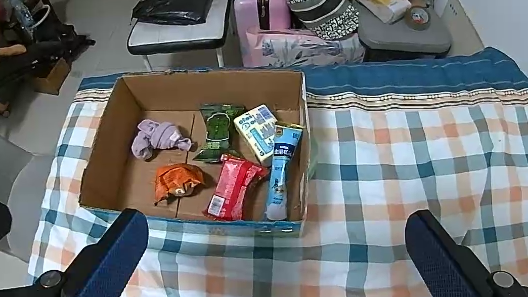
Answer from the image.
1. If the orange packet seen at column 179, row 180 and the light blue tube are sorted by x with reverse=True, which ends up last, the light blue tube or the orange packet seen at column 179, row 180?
the orange packet
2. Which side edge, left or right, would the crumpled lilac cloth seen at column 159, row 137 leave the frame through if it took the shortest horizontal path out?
left
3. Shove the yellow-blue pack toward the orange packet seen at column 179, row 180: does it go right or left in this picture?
left
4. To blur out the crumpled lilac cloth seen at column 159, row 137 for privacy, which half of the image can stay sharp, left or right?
right
